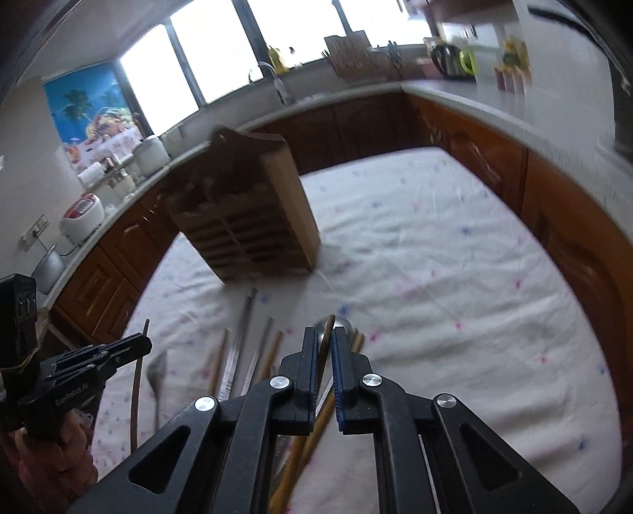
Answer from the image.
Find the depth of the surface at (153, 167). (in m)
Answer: around 1.294 metres
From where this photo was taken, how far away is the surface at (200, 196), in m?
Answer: around 0.258 metres
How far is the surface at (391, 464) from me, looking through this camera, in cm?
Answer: around 4.2 centimetres
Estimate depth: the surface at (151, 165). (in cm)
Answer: around 127.8 centimetres
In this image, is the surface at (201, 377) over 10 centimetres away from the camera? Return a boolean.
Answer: true
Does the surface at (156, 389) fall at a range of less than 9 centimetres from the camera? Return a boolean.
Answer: false
